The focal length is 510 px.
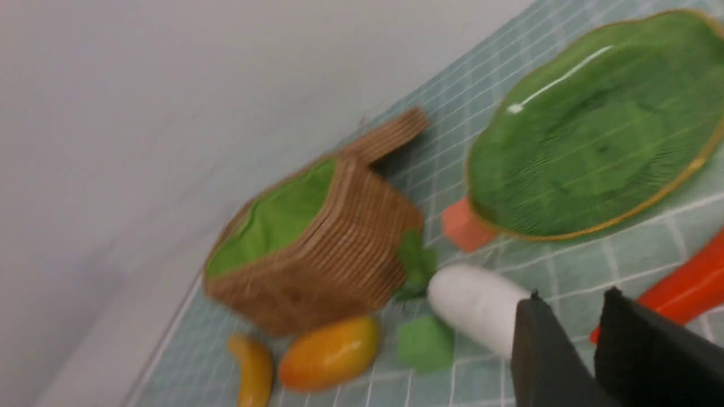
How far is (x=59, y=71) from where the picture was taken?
0.877 m

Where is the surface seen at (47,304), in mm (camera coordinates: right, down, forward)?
(-751, 212, 1188)

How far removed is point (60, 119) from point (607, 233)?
94.9 cm

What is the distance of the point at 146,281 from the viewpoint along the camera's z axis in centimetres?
121.4

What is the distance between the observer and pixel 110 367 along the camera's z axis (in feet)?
3.425

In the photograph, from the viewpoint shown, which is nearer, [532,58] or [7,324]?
[532,58]

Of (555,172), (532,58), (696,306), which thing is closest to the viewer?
(696,306)

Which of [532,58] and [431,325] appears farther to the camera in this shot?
[532,58]

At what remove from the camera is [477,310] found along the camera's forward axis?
38.0cm

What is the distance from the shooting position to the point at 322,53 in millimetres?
849

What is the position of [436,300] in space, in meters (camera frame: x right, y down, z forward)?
(0.052, 0.073, 0.423)

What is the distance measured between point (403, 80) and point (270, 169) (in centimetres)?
35.2

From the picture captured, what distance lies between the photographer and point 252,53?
2.815 feet

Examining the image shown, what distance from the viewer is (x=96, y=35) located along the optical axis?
83.3 centimetres

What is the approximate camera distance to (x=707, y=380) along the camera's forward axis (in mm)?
79

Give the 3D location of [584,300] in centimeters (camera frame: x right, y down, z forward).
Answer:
(15.6, 6.5, 38.1)

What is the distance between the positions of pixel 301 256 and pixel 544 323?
421 millimetres

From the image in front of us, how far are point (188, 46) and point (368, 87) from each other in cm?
30.4

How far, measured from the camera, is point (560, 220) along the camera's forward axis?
1.430 ft

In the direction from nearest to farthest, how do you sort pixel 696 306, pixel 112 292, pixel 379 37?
pixel 696 306 → pixel 379 37 → pixel 112 292

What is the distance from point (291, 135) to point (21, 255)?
2.283 ft

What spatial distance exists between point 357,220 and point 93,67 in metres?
0.636

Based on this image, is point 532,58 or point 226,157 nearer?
point 532,58
